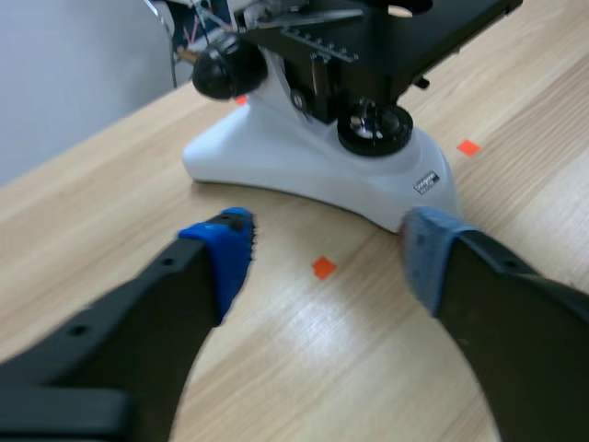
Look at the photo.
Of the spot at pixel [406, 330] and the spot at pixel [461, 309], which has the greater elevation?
spot at pixel [461, 309]
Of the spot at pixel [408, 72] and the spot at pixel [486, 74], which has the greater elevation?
spot at pixel [408, 72]
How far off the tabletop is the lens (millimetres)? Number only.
292
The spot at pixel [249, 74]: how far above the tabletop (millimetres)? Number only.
122
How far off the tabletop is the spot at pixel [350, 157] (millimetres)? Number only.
71
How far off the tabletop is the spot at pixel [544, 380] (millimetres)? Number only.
202
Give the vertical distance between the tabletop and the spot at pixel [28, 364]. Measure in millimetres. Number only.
235
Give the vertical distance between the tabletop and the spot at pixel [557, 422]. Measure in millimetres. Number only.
199
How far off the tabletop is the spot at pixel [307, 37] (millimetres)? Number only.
184
